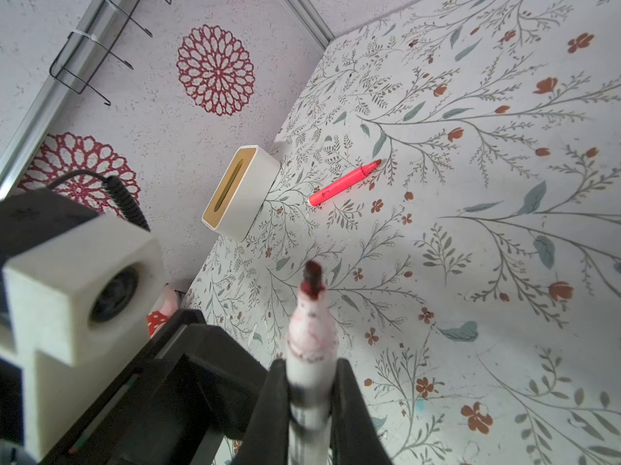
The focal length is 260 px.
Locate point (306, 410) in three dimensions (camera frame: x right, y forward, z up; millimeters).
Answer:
(-1, 76, -48)

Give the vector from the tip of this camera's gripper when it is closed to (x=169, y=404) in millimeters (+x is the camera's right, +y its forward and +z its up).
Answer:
(-59, 16, -20)

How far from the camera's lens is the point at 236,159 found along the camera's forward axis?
56.3cm

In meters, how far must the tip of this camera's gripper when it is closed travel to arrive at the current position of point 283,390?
0.025

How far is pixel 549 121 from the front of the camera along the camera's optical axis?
0.208 m

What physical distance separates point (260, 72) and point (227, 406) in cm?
68.4

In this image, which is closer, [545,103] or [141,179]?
[545,103]

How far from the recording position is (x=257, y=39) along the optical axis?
23.87 inches

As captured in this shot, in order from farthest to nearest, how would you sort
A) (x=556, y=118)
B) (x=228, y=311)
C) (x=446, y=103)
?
1. (x=228, y=311)
2. (x=446, y=103)
3. (x=556, y=118)

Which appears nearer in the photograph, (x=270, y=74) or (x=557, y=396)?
(x=557, y=396)

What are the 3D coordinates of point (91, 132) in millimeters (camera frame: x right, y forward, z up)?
(-434, 512, 187)

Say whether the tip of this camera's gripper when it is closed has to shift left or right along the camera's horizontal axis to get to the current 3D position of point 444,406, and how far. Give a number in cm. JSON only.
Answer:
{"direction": "right", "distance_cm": 9.6}

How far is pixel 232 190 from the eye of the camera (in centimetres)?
50.4

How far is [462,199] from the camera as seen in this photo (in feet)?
0.772

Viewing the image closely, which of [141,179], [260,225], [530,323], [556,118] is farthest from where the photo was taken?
[141,179]

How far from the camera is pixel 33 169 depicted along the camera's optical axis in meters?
0.488

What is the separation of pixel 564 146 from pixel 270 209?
0.401 metres

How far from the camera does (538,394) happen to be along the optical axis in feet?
0.514

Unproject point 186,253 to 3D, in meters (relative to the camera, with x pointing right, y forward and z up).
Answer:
(-0.322, 0.680, -0.049)

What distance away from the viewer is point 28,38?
0.432 meters

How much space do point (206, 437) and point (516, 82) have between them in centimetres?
35.2

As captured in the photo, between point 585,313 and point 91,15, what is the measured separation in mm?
734

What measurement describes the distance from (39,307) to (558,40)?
1.239 feet

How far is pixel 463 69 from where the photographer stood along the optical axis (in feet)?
0.963

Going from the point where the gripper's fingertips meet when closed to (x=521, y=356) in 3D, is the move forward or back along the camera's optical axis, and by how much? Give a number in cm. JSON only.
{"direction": "forward", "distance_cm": 7.3}

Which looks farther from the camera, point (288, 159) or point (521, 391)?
point (288, 159)
